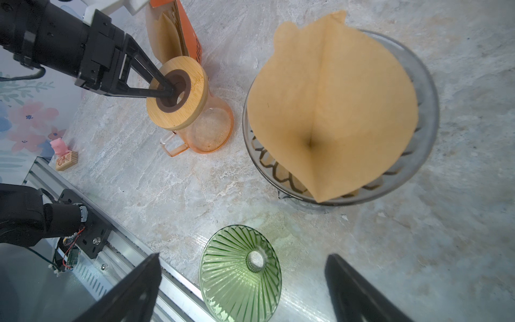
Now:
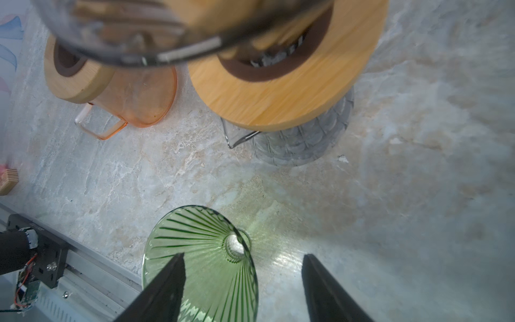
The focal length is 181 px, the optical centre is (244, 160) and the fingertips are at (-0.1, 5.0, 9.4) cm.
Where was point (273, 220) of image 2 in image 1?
[287, 248]
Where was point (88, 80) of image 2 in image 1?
[180, 121]
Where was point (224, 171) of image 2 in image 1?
[256, 202]
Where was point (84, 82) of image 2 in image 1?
[177, 121]
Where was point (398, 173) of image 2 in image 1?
[380, 237]
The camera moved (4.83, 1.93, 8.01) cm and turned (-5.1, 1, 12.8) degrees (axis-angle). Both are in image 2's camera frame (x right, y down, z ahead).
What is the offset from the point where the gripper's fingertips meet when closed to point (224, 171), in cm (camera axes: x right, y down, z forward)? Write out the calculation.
Match in image 1: (256, 202)
Lens distortion: small
Corrected for the turn = (256, 202) rotated by (5.1, -1, -12.8) degrees = (260, 182)
Disparity in x = 260 − 224 = 36 px
Pixels from centre = 260 − 244 = 16 px
Depth = (focal length × move right − pixels from centre × move ahead) ÷ disparity = (181 × 4.83 − 16 × 8.01) ÷ 36 = (874.23 − 128.16) ÷ 36 = 746.07 ÷ 36 = 20.7 cm
Right of the camera ≈ -2.2 cm
Down from the camera ≈ 1.1 cm
From the fingertips = (right, down, depth) − fingertips = (-2.2, 1.1, 20.7) − (-0.1, 5.0, 9.4) = (-2.1, -3.9, 11.3) cm
Between the fingers? no
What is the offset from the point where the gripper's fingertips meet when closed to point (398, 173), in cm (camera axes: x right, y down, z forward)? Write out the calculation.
Match in image 1: (380, 237)
Lens distortion: small
Corrected for the turn = (380, 237) rotated by (5.1, -1, -12.8) degrees = (383, 188)
Disparity in x = 383 − 398 = -15 px
Pixels from centre = 383 − 244 = 139 px
Depth = (focal length × move right − pixels from centre × move ahead) ÷ disparity = (181 × 4.83 − 139 × 8.01) ÷ (-15) = (874.23 − 1113.39) ÷ (-15) = -239.16 ÷ (-15) = 15.9 cm
Right of the camera = (x − centre x) × depth ÷ focal length = (398 − 244) × 15.9 ÷ 181 = 13.5 cm
Down from the camera = (y − centre y) × depth ÷ focal length = (173 − 160) × 15.9 ÷ 181 = 1.1 cm
From the fingertips = (right, down, depth) − fingertips = (13.5, 1.1, 15.9) − (-0.1, 5.0, 9.4) = (13.6, -3.9, 6.5) cm
Between the fingers? no
